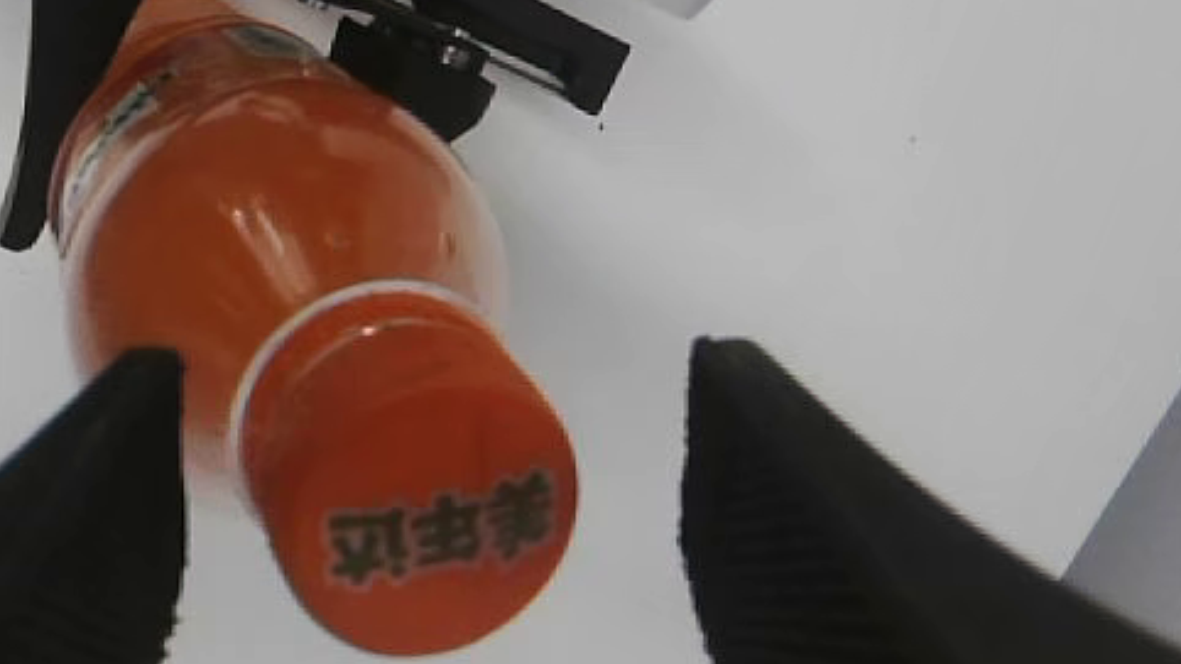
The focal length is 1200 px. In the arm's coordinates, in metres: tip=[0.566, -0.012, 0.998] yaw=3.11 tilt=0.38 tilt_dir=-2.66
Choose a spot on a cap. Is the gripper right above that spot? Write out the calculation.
Cap: pixel (430, 530)
Going straight down, the gripper lands at: (444, 438)
Offset right in the image: about -0.006 m
Offset up in the image: about -0.002 m
Image right, in the arm's axes = (cos(yaw), sin(yaw)) = (cos(3.11), sin(3.11)) = (-1.000, 0.032)
Image up, in the arm's axes = (-sin(yaw), cos(yaw)) = (-0.032, -1.000)
Move = offset right * image right + offset up * image up = -0.006 * (-1.000, 0.032) + (-0.002) * (-0.032, -1.000) = (0.006, 0.002) m
Target = tip + move = (0.566, -0.012) + (0.006, 0.002) = (0.572, -0.010) m
Distance to move = sqrt(0.006^2 + 0.002^2) = 0.006 m
Lined up (within 0.02 m)? 0.006 < 0.02, so yes
